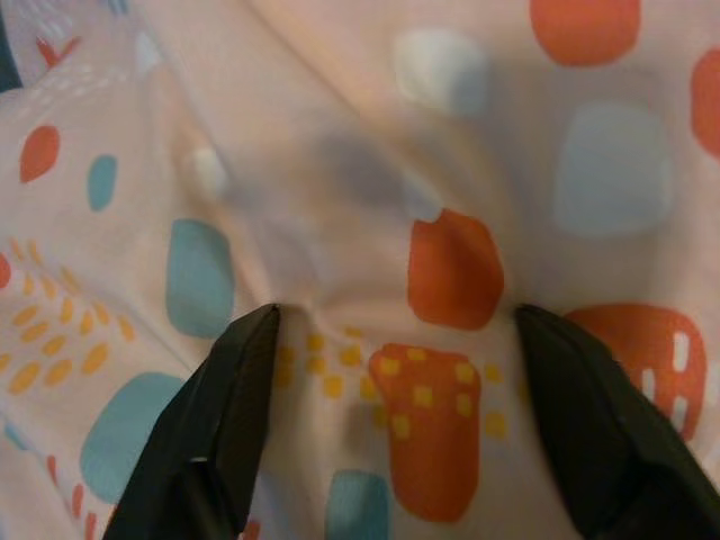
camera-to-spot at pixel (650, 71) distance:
0.09 m.
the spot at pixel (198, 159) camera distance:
0.11 m.
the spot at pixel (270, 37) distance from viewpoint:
0.09 m.
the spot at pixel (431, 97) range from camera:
0.09 m.
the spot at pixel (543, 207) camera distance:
0.10 m.
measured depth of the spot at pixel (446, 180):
0.10 m.
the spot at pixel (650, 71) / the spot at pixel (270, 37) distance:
0.08 m.
